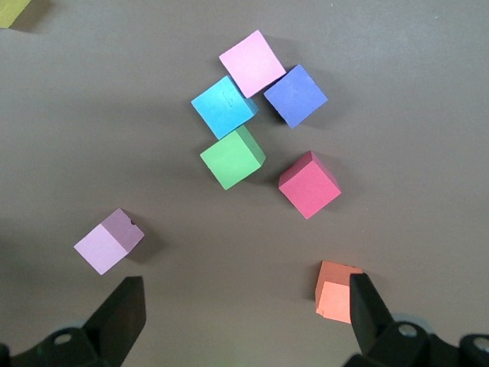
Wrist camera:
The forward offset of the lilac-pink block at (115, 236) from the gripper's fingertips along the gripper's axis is 33.5 cm.
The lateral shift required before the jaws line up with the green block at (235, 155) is 3.2 cm left.
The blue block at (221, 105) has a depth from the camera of 44.9 cm.
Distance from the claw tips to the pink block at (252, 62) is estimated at 31.8 cm.
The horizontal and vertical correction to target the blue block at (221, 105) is 5.0 cm left and 8.5 cm up.
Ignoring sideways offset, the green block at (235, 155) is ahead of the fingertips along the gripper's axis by 30.1 cm.
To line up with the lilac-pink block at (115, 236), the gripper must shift left.
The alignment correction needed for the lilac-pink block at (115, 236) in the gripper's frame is 21.2 cm left and 10.3 cm down.
